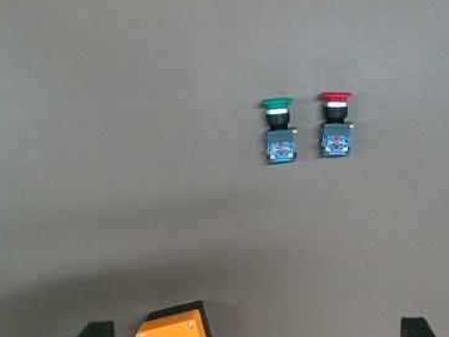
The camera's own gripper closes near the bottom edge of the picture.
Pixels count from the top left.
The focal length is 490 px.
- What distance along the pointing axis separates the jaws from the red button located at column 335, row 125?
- Approximately 16.9 inches.
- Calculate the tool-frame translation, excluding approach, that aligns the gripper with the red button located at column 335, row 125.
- Move the gripper 2.7 inches to the right and 1.6 inches up.
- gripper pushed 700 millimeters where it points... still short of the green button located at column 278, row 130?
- no
